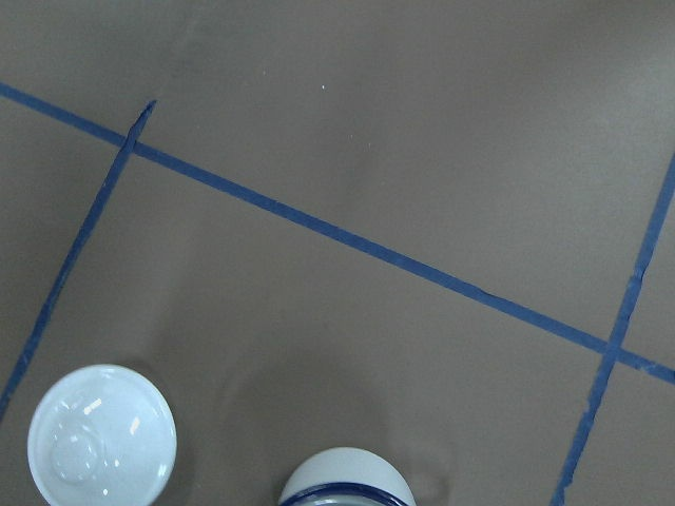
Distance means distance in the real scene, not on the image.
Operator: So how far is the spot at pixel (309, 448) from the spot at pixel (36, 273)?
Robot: roughly 24.9 centimetres
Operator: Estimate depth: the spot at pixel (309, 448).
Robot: roughly 35.4 centimetres
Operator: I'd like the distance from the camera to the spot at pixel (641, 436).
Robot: roughly 34.6 centimetres
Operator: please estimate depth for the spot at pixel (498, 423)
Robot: roughly 35.2 centimetres
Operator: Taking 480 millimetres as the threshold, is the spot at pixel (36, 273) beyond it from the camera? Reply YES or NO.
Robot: NO
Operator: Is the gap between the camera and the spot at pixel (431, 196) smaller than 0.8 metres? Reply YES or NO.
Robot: YES
